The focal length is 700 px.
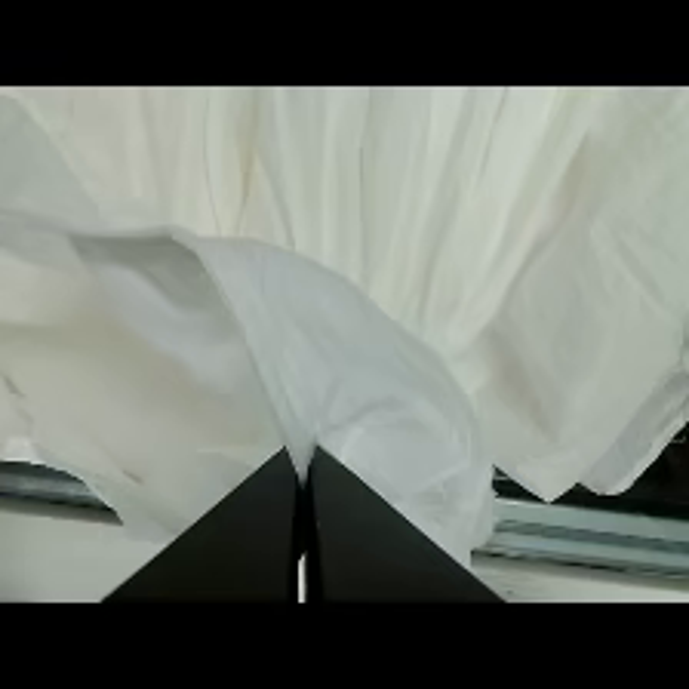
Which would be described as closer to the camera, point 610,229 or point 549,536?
point 610,229

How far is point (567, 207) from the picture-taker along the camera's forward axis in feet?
1.07

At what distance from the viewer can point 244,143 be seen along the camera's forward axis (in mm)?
329

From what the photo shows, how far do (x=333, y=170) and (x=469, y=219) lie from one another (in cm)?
6.7

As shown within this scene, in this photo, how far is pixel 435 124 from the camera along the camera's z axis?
1.031ft

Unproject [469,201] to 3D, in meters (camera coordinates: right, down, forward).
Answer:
(0.078, -0.084, 0.326)

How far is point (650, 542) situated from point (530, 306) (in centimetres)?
22.0

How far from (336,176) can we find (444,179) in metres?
0.05

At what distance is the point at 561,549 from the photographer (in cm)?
46.2

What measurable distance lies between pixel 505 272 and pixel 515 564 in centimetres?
21.6

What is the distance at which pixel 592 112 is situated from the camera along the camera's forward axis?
0.31m

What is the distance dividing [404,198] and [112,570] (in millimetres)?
302

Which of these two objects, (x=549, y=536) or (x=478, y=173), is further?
(x=549, y=536)

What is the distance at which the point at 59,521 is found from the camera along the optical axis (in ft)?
1.49

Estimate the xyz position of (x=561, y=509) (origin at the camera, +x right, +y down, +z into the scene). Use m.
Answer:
(0.169, 0.082, 0.456)

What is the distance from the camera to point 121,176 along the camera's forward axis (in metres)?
0.34

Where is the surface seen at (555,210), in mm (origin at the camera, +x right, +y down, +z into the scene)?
(119, -80, 327)

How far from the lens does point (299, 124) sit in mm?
319

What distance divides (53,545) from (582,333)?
34.6 centimetres

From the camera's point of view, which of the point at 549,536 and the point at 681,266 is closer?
the point at 681,266

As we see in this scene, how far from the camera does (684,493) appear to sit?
1.480 feet
